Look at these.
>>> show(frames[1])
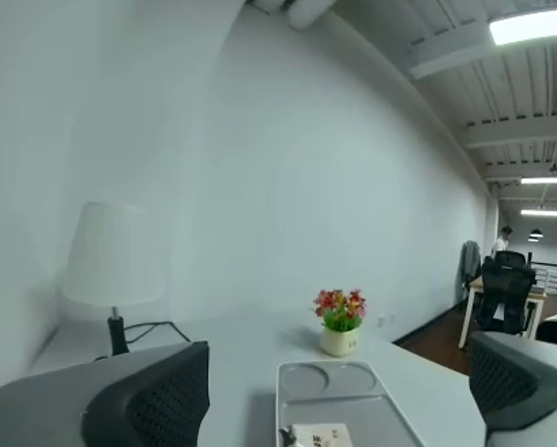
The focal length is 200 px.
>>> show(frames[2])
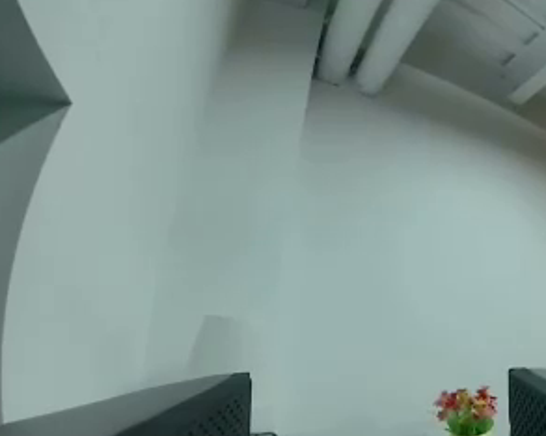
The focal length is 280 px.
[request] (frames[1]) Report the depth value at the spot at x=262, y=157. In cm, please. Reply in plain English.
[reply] About 102.4cm from the camera.
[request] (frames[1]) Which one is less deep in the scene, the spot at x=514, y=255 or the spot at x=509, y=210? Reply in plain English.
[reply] The spot at x=514, y=255.
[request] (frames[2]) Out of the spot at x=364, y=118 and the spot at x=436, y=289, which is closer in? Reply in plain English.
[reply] The nearer one is the spot at x=436, y=289.
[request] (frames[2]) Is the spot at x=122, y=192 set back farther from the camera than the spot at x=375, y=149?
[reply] no
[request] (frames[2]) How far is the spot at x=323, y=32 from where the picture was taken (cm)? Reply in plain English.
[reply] I'd say 138.0cm.
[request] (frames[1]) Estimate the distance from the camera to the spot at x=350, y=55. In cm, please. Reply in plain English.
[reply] The camera is 122.1cm from the spot at x=350, y=55.
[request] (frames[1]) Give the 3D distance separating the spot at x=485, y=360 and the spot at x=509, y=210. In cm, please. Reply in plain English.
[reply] They're about 621.5cm apart.
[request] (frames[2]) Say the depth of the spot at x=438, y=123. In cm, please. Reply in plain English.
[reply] Approximately 144.3cm.
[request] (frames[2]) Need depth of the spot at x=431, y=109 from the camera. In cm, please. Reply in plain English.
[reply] 147.6cm from the camera.
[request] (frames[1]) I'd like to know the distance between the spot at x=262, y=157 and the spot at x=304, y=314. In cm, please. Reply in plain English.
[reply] The distance is about 76.9cm.
